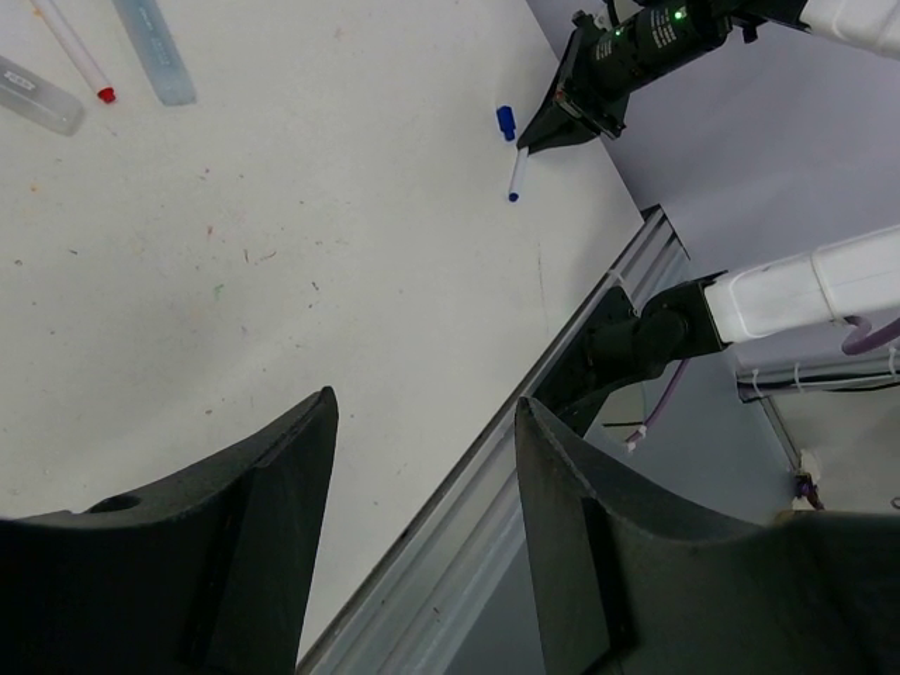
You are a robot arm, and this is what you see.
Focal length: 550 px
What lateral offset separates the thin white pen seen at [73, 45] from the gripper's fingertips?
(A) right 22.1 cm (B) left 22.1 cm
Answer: (B) left 22.1 cm
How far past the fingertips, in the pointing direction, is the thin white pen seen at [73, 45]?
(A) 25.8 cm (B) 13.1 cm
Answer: (A) 25.8 cm
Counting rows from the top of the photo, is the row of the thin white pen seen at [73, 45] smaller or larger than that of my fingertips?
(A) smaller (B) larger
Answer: (A) smaller
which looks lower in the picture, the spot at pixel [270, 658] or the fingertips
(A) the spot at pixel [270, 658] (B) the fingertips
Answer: (A) the spot at pixel [270, 658]
